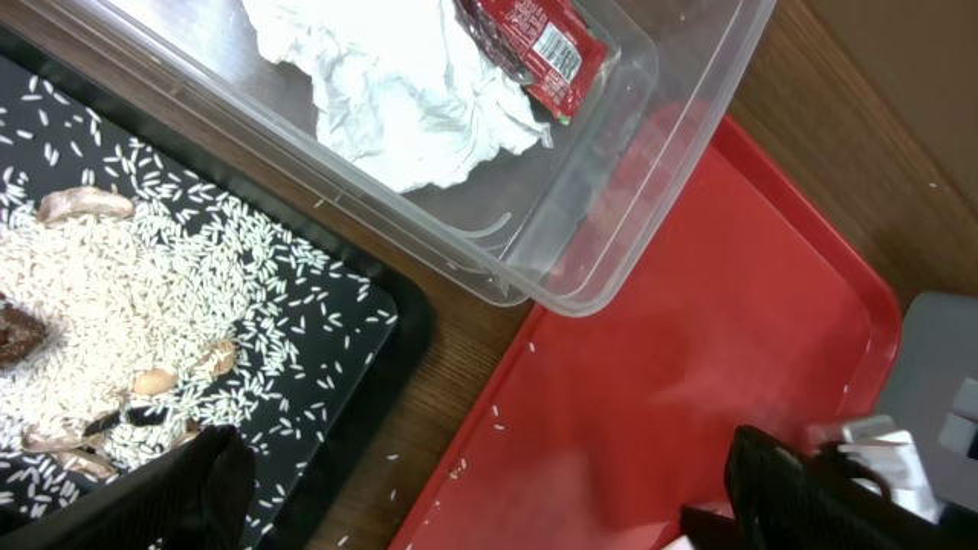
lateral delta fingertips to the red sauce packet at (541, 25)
right: 1.1 in
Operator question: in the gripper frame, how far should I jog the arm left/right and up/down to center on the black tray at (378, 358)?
left: 2.3 in, down: 3.3 in
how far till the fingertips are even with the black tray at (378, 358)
approx. 5.8 in
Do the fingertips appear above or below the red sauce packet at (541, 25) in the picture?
below
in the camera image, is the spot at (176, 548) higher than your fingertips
no
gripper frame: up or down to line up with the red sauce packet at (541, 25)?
up
